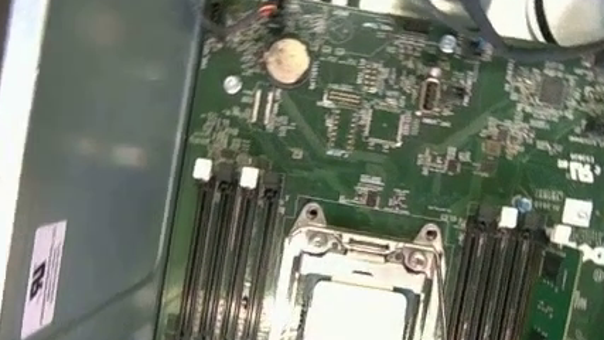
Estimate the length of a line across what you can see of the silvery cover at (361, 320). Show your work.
True span ≈ 7.4 cm
Opposite edges: (277, 310), (435, 329)
Span in the image = √((435 - 277)² + (329 - 310)²) = 159 px
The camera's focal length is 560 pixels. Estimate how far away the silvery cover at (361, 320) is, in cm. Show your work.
Depth = focal length · true span / span in the image = 560 · 7.4 / 159 = 26.1 cm
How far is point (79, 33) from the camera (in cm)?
14.0
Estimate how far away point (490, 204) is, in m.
0.261
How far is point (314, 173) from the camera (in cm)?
26.0
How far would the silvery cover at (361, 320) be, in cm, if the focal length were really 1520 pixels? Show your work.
Depth = focal length · true span / span in the image = 1520 · 7.4 / 159 = 70.7 cm
